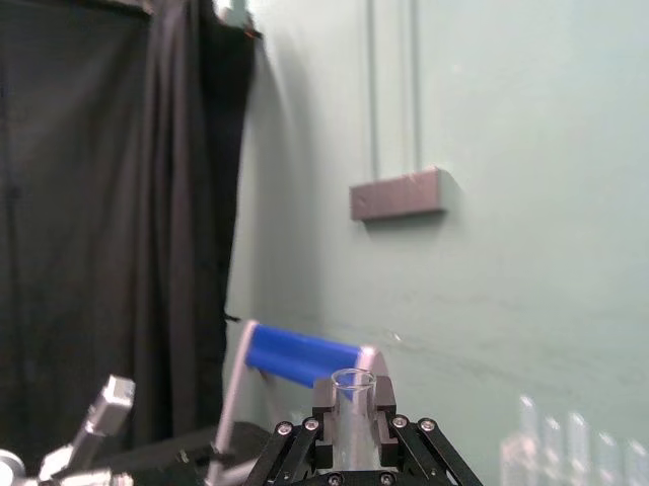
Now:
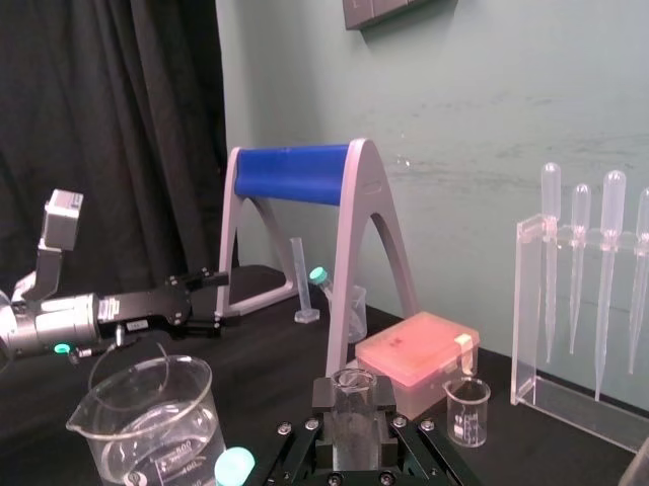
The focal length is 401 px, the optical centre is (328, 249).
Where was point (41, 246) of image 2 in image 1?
[88, 428]
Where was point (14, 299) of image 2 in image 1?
[42, 477]
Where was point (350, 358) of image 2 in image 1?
out of view
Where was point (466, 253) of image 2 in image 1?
[451, 432]
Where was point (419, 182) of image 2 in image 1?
[407, 357]
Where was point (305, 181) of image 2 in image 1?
[317, 372]
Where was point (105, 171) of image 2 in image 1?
[111, 309]
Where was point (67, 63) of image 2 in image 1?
[102, 212]
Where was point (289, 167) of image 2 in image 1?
[303, 355]
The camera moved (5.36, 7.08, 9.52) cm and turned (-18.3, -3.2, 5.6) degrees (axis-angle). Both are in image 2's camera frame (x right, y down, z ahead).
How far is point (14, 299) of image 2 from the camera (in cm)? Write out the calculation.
In image 1: (42, 477)
Lens distortion: small
Corrected for the turn = (42, 477) rotated by (18.3, 3.2, -5.6) degrees = (120, 346)
Disparity in x = 120 − 14 = 106 px
Pixels from centre = 120 − 328 = -208 px
Depth = (focal length × move right − pixels from centre × move ahead) ÷ disparity = (401 × 5.36 − (-208) × 9.52) ÷ 106 = (2149.36 − (-1980.16)) ÷ 106 = 4129.52 ÷ 106 = 39.0 cm
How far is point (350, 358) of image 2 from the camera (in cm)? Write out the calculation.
In image 1: out of view, so can't triangulate
Estimated depth ≈ 51.7 cm
